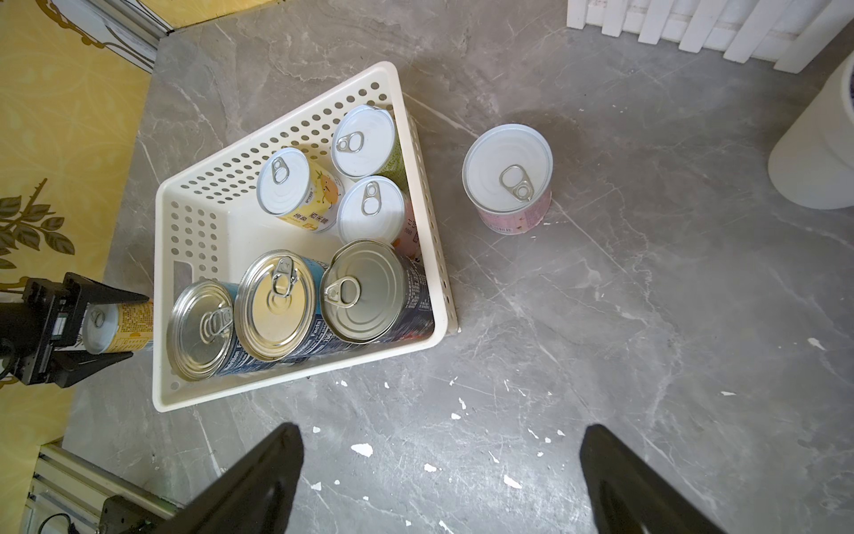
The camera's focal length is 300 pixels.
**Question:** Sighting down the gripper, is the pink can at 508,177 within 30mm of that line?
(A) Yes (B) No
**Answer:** B

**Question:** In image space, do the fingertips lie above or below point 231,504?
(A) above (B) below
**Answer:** A

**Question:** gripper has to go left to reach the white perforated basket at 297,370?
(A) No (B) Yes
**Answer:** B

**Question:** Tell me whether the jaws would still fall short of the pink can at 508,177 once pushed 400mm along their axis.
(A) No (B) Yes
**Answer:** A

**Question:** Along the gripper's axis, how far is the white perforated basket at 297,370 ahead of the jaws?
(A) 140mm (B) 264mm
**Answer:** A

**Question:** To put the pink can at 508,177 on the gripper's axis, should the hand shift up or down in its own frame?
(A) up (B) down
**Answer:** A

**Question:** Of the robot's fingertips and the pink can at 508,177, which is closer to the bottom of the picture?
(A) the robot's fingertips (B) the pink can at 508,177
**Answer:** A

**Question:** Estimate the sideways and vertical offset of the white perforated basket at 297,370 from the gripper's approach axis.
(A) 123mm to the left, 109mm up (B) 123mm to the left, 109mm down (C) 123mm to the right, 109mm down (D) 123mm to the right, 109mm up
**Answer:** B

